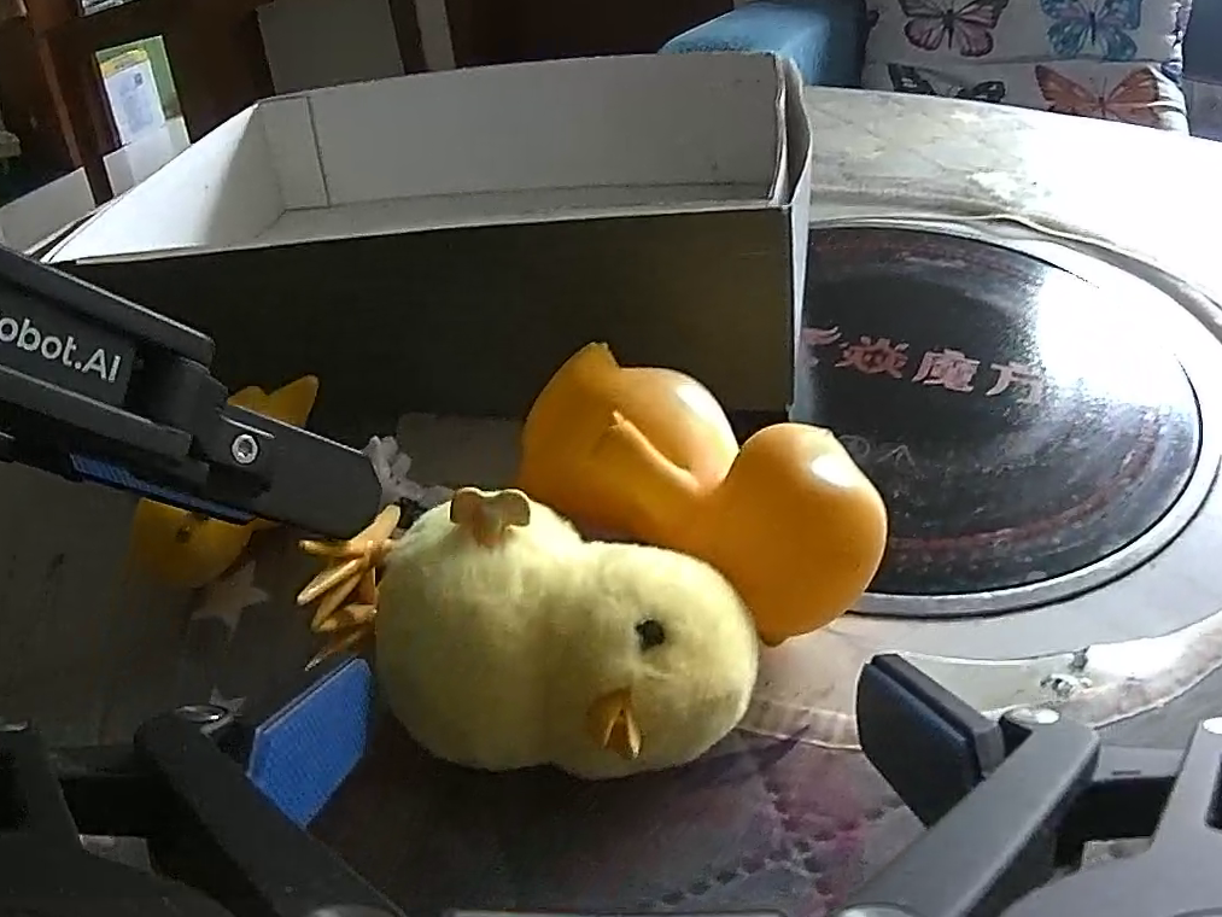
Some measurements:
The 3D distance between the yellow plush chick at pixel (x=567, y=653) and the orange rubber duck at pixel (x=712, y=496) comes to 5.8 centimetres.
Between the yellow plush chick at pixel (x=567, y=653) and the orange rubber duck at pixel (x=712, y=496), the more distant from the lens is the orange rubber duck.
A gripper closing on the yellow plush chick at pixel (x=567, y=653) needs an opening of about 5.0 centimetres.
